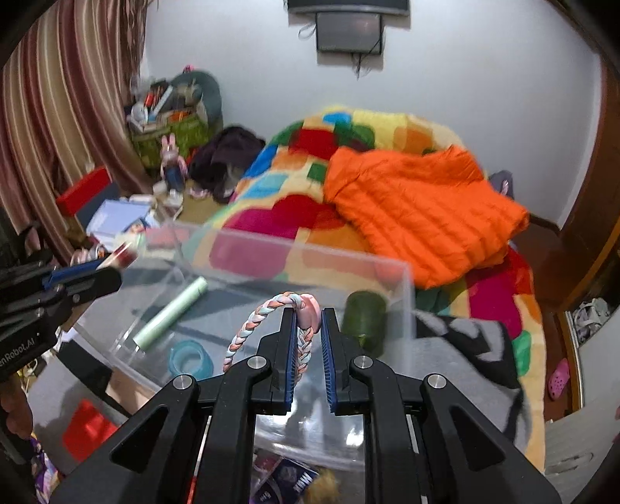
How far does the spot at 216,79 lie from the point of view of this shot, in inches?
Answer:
52.9 inches
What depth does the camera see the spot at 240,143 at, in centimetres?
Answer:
86.5 centimetres
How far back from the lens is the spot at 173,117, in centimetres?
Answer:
126.2 centimetres
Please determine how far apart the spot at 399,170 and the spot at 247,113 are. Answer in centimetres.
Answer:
151.3 centimetres
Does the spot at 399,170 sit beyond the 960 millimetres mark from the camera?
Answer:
no
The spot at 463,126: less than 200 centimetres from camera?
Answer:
yes
